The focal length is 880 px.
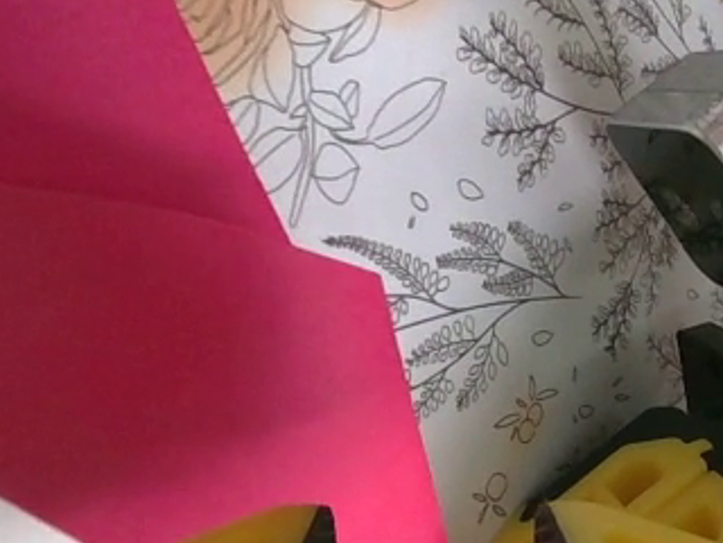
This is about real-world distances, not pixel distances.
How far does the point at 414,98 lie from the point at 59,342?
72 mm

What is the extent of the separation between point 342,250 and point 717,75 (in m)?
0.07

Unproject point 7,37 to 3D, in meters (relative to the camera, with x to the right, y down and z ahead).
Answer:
(-0.041, -0.028, 0.104)

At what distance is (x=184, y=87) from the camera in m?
0.12

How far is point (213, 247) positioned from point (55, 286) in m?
0.02

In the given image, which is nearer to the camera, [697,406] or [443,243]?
[443,243]

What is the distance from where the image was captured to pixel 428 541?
0.512 ft

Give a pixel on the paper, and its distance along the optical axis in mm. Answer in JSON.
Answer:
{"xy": [28, 240], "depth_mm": 107}

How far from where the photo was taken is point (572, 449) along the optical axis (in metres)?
0.19

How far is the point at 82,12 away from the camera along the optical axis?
10.9cm

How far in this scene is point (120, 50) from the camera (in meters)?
0.11

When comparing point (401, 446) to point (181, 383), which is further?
point (401, 446)

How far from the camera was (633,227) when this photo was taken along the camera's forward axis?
0.20m

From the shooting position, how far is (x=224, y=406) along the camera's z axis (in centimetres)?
12.7

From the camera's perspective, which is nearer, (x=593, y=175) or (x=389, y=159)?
(x=389, y=159)

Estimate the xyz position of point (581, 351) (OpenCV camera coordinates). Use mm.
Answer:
(47, 17, 188)

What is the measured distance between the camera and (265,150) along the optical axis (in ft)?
0.43

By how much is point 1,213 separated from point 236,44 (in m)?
0.04
